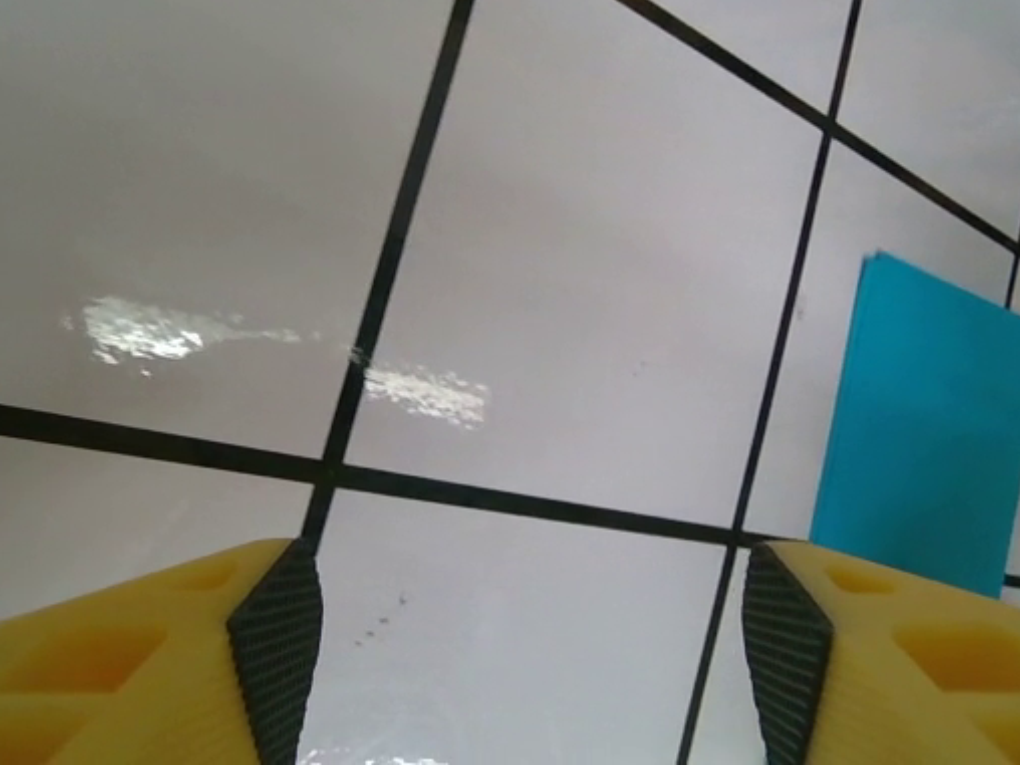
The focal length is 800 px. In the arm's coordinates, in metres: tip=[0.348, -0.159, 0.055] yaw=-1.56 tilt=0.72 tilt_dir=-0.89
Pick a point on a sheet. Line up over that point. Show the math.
Sheet: at (930, 424)
Going straight down, the gripper lands at: (371, 485)
Offset right in the image ≈ 0.167 m
Offset up in the image ≈ -0.009 m (measured in the arm's xy plane; from this camera angle, the point appears above the landing spot)
Image right, in the arm's axes = (cos(yaw), sin(yaw)) = (cos(-1.56), sin(-1.56)) = (0.011, -1.000)
Image up, in the arm's axes = (-sin(yaw), cos(yaw)) = (1.000, 0.011)
Move = offset right · image right + offset up · image up = 0.167 · (0.011, -1.000) + (-0.009) · (1.000, 0.011) = (-0.007, -0.167) m
Goal = tip + move = (0.348, -0.159) + (-0.007, -0.167) = (0.341, -0.326) m
Distance to move = √((-0.007)² + (-0.167)²) = 0.167 m
Lined up already (within 0.02 m)? 0.167 ≥ 0.02, so no
